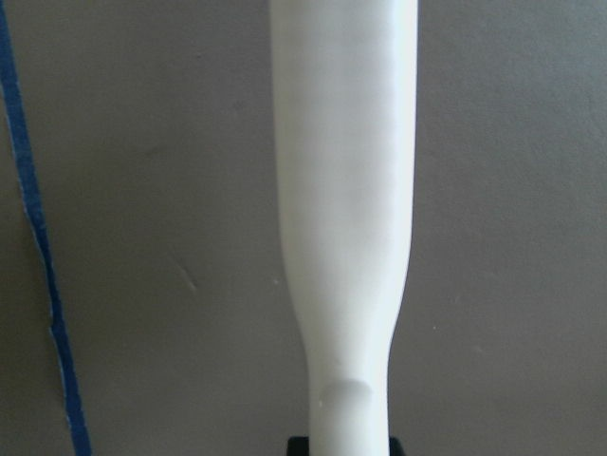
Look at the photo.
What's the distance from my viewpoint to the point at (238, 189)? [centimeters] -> About 22.5 cm.
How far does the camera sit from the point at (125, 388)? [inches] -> Approximately 9.6 in.
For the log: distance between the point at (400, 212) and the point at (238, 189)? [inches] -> That's roughly 4.9 in.
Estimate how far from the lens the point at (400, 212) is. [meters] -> Maybe 0.116 m.
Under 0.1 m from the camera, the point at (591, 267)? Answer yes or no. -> No
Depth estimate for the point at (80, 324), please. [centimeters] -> Close to 24.0 cm.
